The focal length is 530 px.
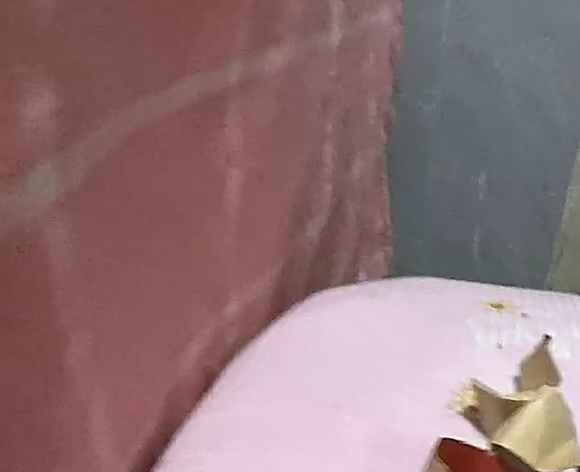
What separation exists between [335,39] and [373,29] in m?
0.080

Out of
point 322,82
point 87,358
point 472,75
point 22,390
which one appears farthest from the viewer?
point 472,75

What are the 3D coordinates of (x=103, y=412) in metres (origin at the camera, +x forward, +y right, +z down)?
(0.140, -0.056, 0.046)

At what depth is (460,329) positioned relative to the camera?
19.2 cm

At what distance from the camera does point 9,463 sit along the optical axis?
4.00 inches

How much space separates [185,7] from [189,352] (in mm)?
119

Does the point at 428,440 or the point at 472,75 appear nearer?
the point at 428,440

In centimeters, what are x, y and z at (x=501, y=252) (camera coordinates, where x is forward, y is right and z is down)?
(57.9, 24.1, 1.5)

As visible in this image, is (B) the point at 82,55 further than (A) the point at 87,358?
No

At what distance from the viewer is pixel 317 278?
0.336 metres

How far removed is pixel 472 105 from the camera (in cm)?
51.0

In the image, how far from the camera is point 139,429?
161 millimetres

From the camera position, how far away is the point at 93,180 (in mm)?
125

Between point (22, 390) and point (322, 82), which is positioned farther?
point (322, 82)

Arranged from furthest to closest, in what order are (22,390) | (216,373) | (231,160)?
(216,373) → (231,160) → (22,390)

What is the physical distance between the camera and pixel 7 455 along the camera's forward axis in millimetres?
101

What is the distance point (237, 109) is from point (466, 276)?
480 millimetres

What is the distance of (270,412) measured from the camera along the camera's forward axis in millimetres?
169

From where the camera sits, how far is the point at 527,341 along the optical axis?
0.593 feet

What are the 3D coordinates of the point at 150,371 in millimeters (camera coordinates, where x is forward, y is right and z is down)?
(166, -47, 41)

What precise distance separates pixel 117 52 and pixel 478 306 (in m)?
0.165

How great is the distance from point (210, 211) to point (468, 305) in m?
0.109

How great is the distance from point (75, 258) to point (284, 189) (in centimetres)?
14.8
